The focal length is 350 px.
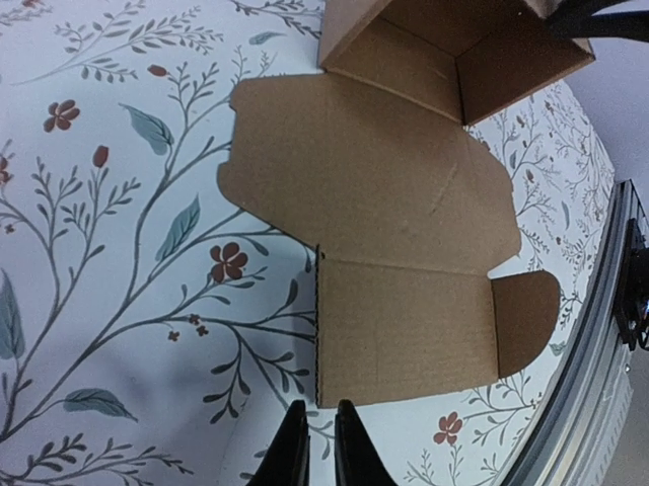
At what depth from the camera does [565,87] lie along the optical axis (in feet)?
1.188

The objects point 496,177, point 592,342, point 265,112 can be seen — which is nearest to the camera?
point 265,112

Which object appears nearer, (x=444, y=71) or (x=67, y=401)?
(x=67, y=401)

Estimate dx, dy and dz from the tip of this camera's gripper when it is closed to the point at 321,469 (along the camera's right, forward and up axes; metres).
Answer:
(0.000, 0.024, -0.040)

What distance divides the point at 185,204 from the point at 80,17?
122mm

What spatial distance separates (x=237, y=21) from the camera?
0.521ft

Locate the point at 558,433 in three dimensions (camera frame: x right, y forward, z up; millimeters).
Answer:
(173, 184, -144)

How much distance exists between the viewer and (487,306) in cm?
17.3

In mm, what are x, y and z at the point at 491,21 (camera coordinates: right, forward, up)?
(112, 179, 143)

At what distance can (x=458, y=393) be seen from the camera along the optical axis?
15.3 cm

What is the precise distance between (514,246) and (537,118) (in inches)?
6.52

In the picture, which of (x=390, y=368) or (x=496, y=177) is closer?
(x=390, y=368)

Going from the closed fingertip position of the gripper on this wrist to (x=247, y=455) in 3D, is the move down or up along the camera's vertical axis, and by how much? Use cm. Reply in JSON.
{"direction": "down", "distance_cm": 2.7}

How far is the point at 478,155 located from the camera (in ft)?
0.687

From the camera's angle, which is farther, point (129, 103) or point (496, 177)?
point (496, 177)

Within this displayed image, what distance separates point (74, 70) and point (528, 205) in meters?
0.290

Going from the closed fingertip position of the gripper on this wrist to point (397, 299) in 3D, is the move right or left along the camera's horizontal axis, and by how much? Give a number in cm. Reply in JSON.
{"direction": "right", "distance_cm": 3.3}

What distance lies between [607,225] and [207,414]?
0.423 m

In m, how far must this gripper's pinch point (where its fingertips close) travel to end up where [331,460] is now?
0.046

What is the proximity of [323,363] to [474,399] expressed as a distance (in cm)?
9.1

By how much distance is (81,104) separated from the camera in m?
0.114

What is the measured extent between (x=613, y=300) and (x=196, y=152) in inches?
15.18

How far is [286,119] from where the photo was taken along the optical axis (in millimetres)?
153

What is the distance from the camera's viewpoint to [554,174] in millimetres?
259

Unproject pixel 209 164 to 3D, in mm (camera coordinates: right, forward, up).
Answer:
(-45, 132, 29)

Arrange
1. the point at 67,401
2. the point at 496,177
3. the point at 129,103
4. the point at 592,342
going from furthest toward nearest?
the point at 592,342 > the point at 496,177 > the point at 129,103 > the point at 67,401

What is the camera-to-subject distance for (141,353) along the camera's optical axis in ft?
0.339
